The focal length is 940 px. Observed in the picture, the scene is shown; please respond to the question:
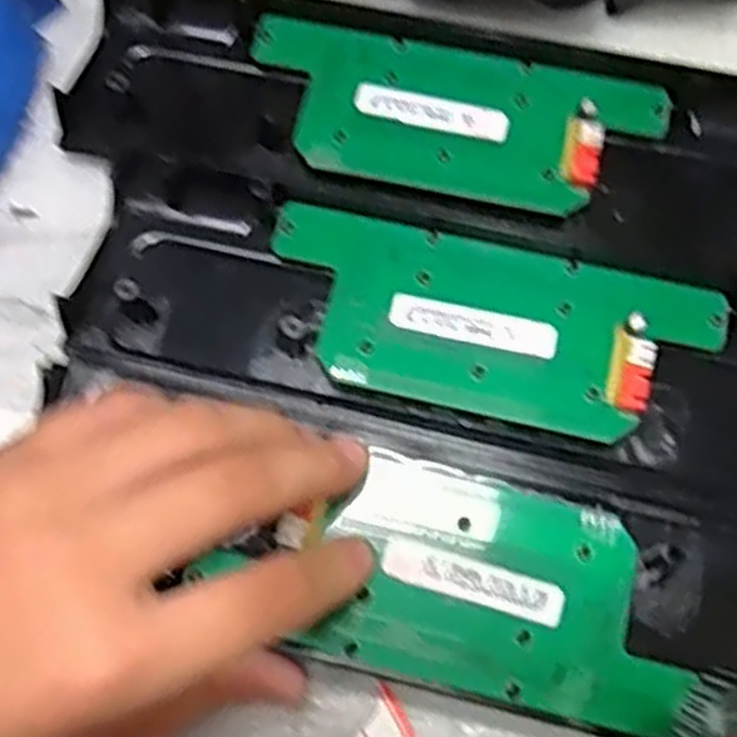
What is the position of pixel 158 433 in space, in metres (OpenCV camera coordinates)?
(-0.051, 0.015, 0.226)

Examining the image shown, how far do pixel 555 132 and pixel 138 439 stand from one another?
0.554ft

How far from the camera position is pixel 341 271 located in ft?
0.941

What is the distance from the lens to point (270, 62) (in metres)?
0.312

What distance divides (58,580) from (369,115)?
0.593ft

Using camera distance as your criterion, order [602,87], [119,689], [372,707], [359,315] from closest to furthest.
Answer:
[119,689] < [372,707] < [359,315] < [602,87]

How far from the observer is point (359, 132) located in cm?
30.4

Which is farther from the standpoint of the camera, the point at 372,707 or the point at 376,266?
the point at 376,266

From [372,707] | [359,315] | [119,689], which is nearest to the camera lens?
[119,689]

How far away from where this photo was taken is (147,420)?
0.754 feet

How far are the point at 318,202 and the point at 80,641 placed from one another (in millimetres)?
155

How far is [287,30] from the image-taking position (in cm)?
31.2

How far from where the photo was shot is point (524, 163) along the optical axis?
0.301 m

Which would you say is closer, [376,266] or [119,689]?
[119,689]

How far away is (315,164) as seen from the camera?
0.984ft

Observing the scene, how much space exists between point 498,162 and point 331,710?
174 mm

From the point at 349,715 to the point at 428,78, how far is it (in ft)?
0.656

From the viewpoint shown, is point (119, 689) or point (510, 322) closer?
point (119, 689)

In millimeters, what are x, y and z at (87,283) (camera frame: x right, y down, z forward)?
(-86, -26, 287)

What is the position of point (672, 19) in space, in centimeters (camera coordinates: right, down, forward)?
(10.8, -12.4, 33.0)

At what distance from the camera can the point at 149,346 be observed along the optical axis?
28.7 centimetres

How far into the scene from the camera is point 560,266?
28.8 cm

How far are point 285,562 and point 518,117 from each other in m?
0.169
